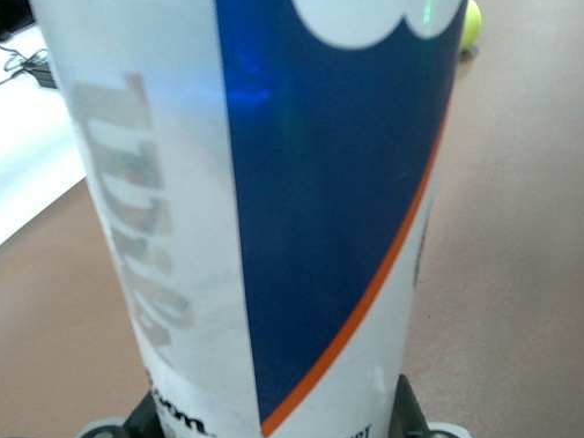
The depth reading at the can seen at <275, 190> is 6.4 centimetres.
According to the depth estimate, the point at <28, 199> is 49.7 centimetres from the camera.
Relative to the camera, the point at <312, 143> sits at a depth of 6.1 centimetres.
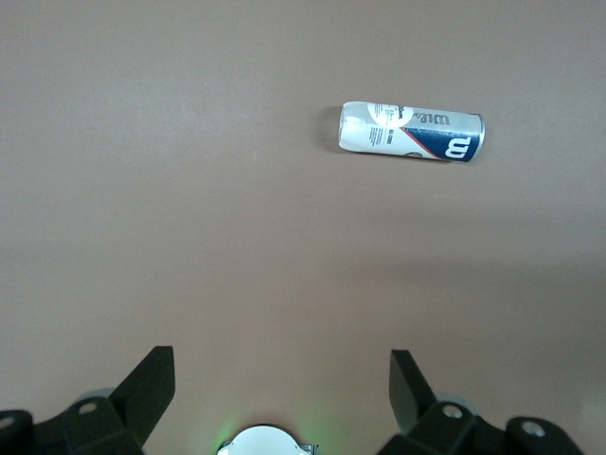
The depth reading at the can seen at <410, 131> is 54.4 centimetres.
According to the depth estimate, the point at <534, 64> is 59.2 centimetres from the camera.
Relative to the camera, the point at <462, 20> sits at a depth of 58.0 centimetres.
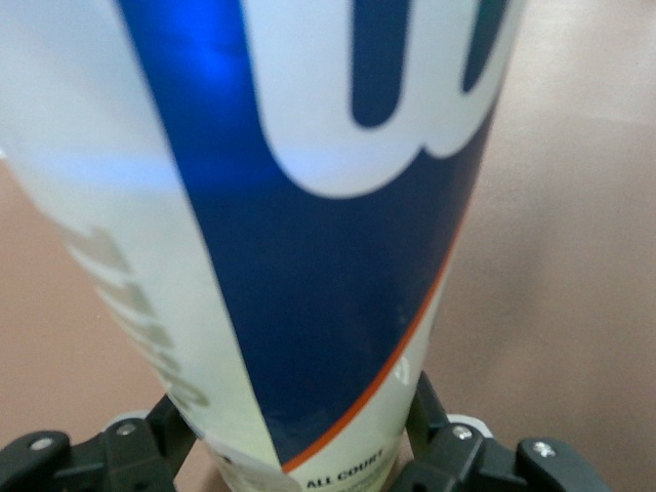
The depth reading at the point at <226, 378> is 7.7 centimetres.
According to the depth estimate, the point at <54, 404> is 19.4 centimetres from the camera.
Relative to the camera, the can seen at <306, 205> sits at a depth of 5.6 centimetres.
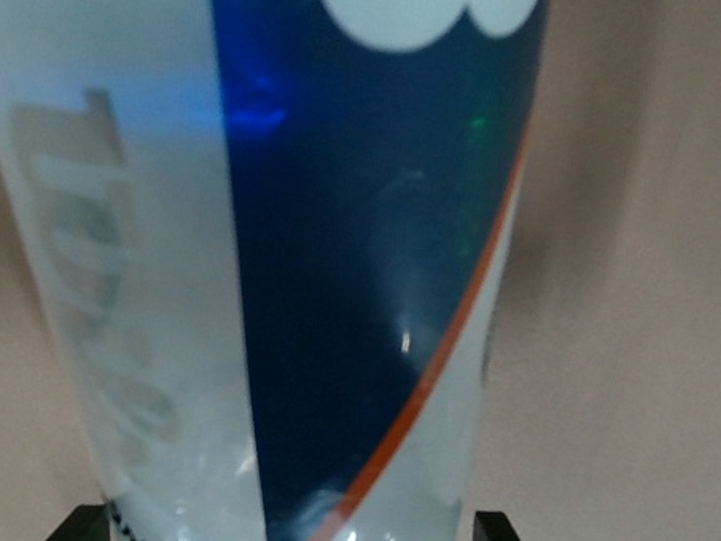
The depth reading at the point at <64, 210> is 6.5 centimetres.
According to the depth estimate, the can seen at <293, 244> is 6.4 centimetres from the camera.
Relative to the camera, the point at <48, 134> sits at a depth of 6.1 centimetres.
